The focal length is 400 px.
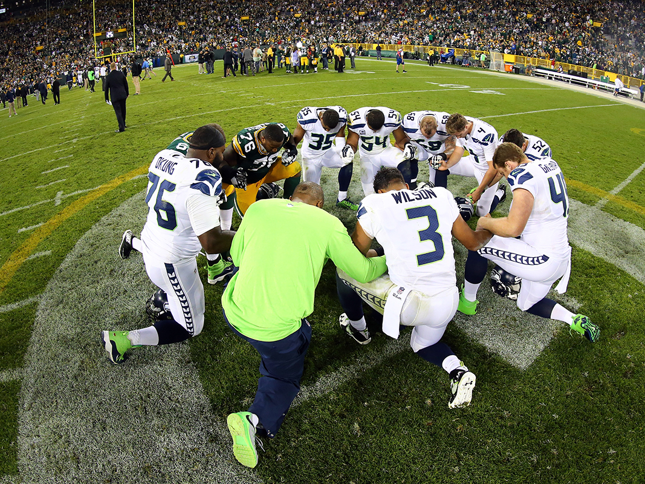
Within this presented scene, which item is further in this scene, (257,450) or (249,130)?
(249,130)

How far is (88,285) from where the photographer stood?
470cm

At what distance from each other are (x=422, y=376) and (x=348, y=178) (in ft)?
11.6

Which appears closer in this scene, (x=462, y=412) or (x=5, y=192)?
(x=462, y=412)

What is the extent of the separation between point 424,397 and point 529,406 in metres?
0.79

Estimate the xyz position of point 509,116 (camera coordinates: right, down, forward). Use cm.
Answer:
(565, -379, 1222)

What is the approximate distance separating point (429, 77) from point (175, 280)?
1959 cm

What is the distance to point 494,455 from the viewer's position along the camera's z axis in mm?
2772

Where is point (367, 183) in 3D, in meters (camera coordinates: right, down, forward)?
(0.70, -0.91, 6.28)

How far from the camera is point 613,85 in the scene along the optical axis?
2108cm

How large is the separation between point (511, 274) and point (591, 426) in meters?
1.31

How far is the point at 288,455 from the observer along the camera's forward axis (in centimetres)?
280

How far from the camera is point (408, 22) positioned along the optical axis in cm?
3410

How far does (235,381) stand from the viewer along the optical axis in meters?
3.38

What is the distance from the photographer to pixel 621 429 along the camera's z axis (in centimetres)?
294

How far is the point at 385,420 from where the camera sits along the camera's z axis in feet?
9.89

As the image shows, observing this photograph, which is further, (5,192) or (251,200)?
(5,192)

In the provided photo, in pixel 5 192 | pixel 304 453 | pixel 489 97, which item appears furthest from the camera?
pixel 489 97

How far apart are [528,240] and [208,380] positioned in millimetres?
3041

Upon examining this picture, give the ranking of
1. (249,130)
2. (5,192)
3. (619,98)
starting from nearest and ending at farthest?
1. (249,130)
2. (5,192)
3. (619,98)

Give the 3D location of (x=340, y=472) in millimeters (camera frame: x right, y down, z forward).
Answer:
(120, 1534, 2687)

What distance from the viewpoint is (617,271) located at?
15.8ft

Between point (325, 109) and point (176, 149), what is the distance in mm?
2479
